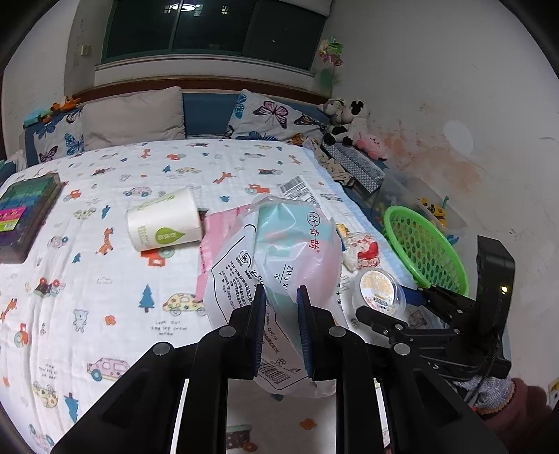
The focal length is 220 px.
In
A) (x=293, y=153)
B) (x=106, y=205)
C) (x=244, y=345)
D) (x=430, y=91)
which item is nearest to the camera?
(x=244, y=345)

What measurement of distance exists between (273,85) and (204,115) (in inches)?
25.24

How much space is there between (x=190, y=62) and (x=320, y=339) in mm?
2037

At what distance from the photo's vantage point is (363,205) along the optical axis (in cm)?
107.1

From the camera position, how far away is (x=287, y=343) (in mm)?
123

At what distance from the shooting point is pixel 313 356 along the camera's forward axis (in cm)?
6.6

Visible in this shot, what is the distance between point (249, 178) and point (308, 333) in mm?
369

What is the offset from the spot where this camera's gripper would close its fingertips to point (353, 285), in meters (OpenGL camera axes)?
(0.079, -0.015, -0.084)

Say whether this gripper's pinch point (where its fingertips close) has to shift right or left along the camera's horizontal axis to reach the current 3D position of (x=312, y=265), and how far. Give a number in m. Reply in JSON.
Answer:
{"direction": "right", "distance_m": 0.019}

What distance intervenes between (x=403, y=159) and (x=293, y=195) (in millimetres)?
1131

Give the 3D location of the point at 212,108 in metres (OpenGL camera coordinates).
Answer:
(-0.376, 0.739, -1.025)

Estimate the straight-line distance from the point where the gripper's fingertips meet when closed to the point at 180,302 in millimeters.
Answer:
128

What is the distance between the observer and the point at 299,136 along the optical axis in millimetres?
1177

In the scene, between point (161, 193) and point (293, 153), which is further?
point (293, 153)

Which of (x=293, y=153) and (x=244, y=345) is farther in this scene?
(x=293, y=153)

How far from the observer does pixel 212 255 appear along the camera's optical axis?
218mm

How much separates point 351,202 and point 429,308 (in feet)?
0.935

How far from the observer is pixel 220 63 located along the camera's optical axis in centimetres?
133.1

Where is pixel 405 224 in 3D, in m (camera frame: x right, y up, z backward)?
(0.323, 0.034, -0.483)

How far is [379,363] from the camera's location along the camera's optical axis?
0.205 feet

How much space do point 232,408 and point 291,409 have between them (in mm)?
52

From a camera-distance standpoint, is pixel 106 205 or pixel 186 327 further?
pixel 106 205

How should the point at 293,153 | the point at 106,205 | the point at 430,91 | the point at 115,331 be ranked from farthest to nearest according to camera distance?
1. the point at 430,91
2. the point at 293,153
3. the point at 106,205
4. the point at 115,331

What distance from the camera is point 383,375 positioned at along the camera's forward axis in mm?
60

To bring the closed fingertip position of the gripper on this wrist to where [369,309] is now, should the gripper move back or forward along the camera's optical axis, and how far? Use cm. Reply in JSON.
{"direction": "forward", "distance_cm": 5.6}

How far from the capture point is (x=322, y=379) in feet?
0.198

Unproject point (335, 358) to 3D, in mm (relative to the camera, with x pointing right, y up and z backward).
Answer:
(20, -42, -65)
